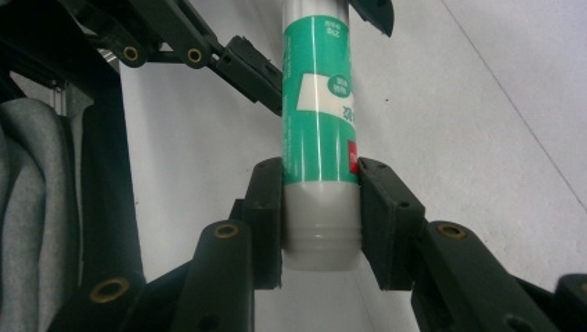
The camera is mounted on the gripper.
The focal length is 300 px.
Distance of the stick @ (319, 125) from the lens?
The camera depth at the stick @ (319, 125) is 80 mm.

From where this photo was taken, how far away is the spot at (290, 51)?
As far as I can tell, the spot at (290, 51) is 88 mm from the camera.

I need to know which of the spot at (496, 122) and the spot at (125, 17) is farther from the camera.
For the spot at (496, 122) versus the spot at (125, 17), the deeper object is the spot at (496, 122).

What is the depth value of the spot at (166, 39)?
From the viewpoint of this photo, the spot at (166, 39) is 105 mm away.

Is the spot at (553, 179) nearer to the camera than the spot at (463, 67), or the other way round?
Between the spot at (463, 67) and the spot at (553, 179), the one closer to the camera is the spot at (553, 179).

Tell me the distance from the viewpoint to the spot at (568, 127).
From the lens, the spot at (568, 127) is about 122 mm away.

Can you measure the spot at (553, 179) to the spot at (463, 67)?
A straight line from the spot at (553, 179) to the spot at (463, 67) would be 61 mm long.

